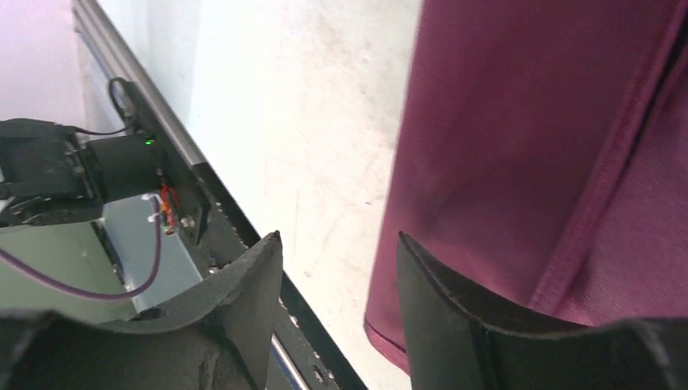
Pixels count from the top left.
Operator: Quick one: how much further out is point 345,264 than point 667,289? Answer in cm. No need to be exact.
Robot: The depth gap between point 667,289 and the farther point 345,264 is 12 cm.
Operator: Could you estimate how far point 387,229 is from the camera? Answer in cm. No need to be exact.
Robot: Relative to the camera, point 387,229 sits at a depth of 18 cm.
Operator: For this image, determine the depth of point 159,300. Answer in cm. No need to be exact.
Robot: The photo places point 159,300 at a depth of 59 cm.
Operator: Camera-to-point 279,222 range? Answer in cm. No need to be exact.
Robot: Along the camera's viewing axis, point 279,222 is 27 cm out.
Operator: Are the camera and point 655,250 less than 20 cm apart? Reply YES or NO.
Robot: YES
